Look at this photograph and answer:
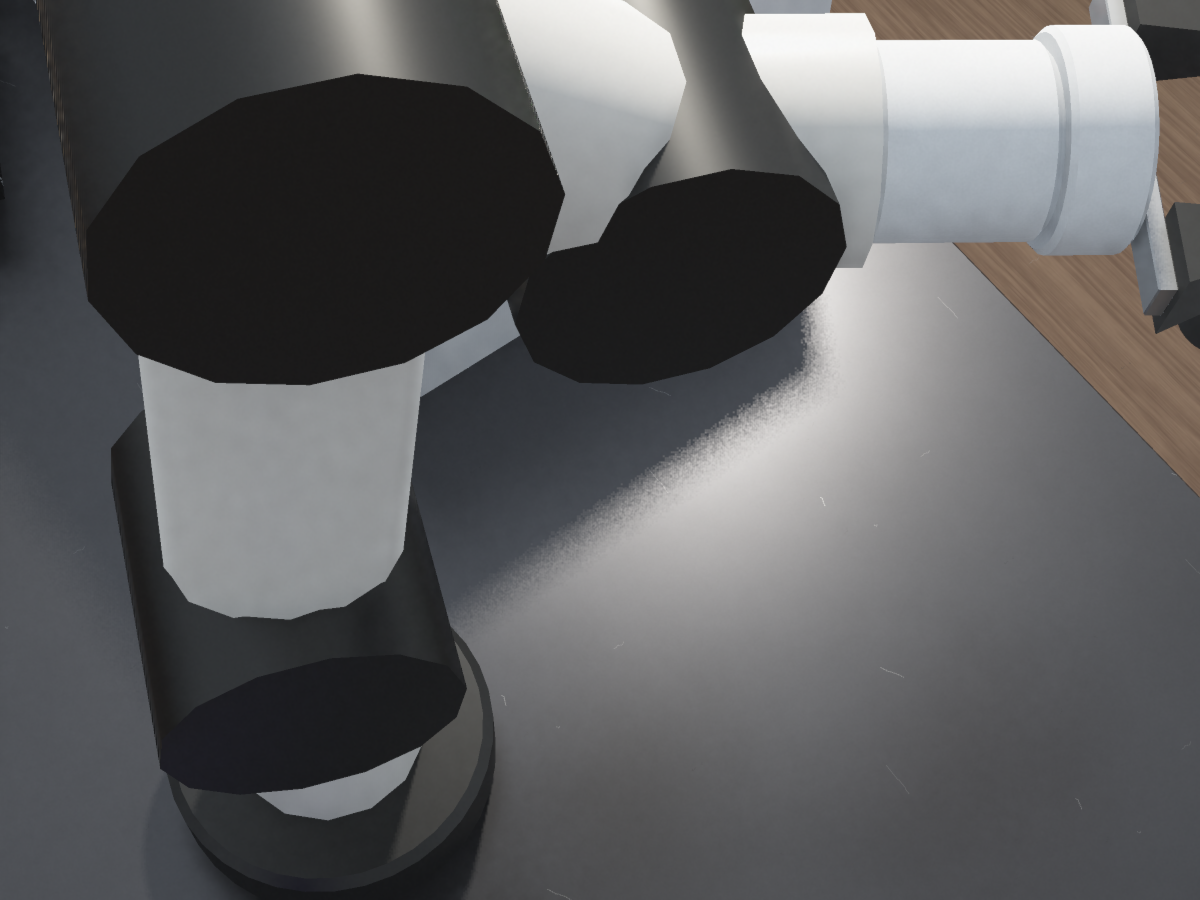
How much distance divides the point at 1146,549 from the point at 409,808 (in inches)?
13.74

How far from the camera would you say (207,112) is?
0.330 metres

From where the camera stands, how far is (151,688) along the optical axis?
567mm

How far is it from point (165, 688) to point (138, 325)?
210 millimetres

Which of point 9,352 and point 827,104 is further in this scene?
point 9,352

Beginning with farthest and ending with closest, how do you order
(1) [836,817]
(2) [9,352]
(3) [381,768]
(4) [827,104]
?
(2) [9,352] > (1) [836,817] > (3) [381,768] > (4) [827,104]

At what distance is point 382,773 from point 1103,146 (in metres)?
0.353

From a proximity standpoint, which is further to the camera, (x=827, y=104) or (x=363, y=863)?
(x=363, y=863)

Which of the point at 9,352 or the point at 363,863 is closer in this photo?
the point at 363,863

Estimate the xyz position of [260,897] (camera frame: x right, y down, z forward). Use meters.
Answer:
(-0.135, 0.178, 0.714)

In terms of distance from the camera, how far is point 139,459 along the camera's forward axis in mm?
590

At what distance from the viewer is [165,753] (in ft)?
1.849

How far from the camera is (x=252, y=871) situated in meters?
0.691

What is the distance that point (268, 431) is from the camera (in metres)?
0.458

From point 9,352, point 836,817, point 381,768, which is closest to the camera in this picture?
point 381,768

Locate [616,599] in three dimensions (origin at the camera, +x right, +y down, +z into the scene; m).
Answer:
(0.007, 0.066, 0.788)

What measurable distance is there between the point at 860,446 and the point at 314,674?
1.177ft

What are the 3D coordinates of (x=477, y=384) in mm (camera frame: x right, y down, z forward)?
(-58, -31, 843)

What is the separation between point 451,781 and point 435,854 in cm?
2.9

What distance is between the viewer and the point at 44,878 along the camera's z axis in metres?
0.722

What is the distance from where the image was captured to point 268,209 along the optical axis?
357mm

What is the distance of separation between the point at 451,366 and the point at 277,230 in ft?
1.556

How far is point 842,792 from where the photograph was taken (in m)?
0.745
